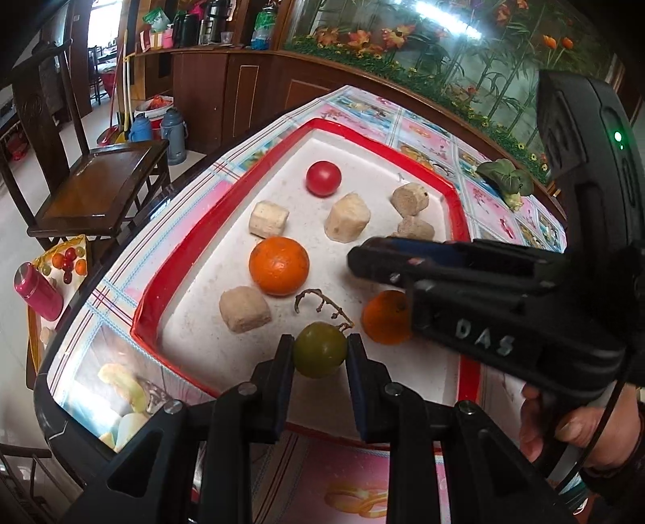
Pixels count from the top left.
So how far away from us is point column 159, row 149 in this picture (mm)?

579 millimetres

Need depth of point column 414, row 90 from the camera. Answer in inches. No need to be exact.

36 inches

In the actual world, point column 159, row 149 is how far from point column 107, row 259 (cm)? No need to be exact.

70 centimetres

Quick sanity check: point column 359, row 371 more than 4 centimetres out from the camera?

yes

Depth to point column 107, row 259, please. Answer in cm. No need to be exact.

12 centimetres

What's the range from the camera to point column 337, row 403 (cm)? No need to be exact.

13 centimetres

